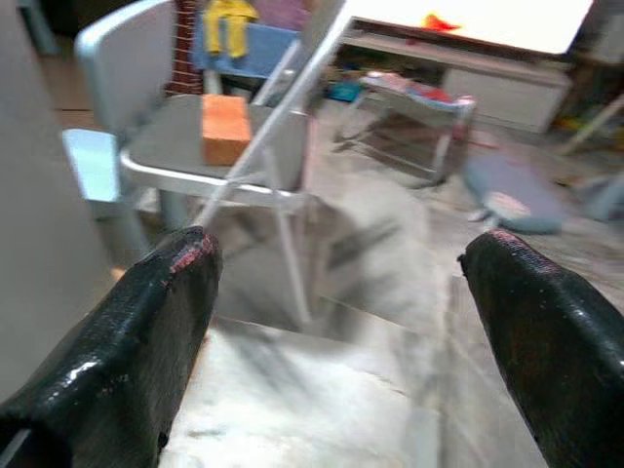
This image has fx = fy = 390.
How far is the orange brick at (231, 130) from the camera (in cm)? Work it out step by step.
Real size ≈ 9.3 cm
Endpoints: (203, 130), (250, 130)
Apparent size = 250 - 203 = 47 px
Depth = focal length · real size / apparent size = 390 · 9.3 / 47 = 77.2 cm
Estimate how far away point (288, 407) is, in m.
0.84
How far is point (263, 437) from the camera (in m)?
0.79
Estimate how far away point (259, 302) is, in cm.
103.2
